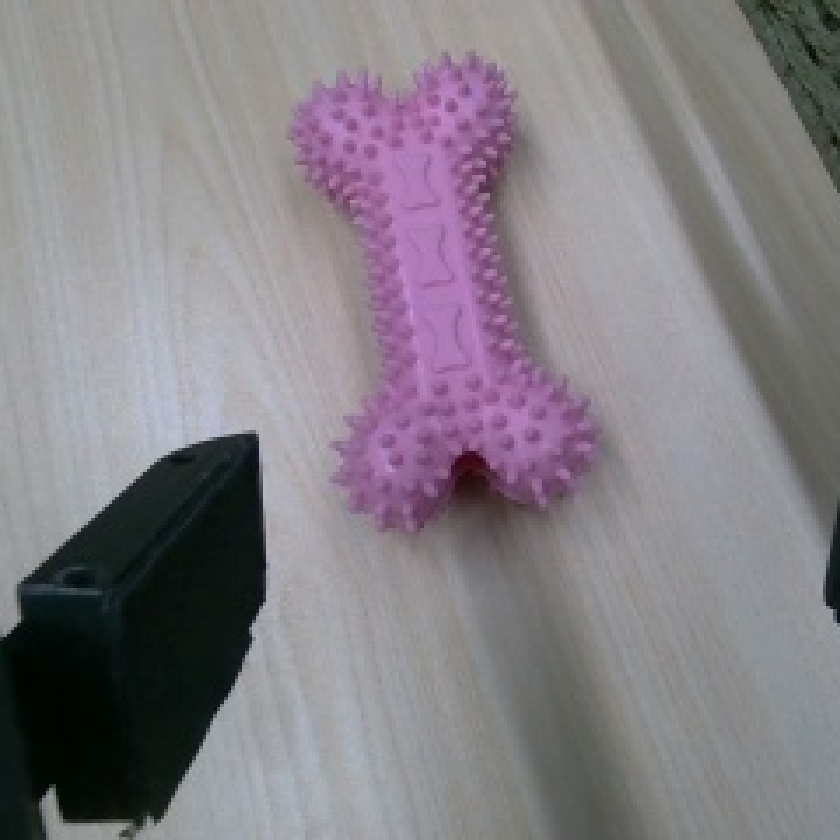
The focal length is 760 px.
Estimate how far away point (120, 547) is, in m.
0.069
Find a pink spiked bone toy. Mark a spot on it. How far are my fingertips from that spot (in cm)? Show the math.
Where the fingertips would meet: pixel (531, 464), depth ≈ 11.2 cm
Pink spiked bone toy: pixel (470, 411), depth ≈ 16.2 cm
Ahead = object depth − fingertip depth = 16.2 − 11.2 = 5.0 cm
Right of the fingertips ≈ -0.9 cm
Down from the fingertips ≈ -0.8 cm
Distance = √(ahead² + right² + down²) = √(5.0² + (-0.9)² + (-0.8)²) = 5.1 cm
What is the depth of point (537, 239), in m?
0.206
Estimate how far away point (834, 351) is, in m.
0.192
